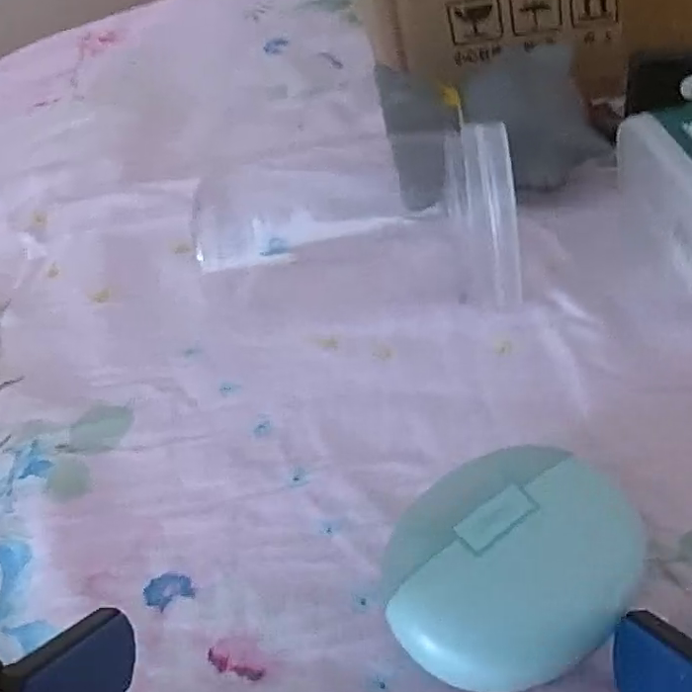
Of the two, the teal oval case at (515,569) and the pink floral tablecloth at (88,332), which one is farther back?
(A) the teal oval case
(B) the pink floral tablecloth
B
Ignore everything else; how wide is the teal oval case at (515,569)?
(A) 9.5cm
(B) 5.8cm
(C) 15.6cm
B
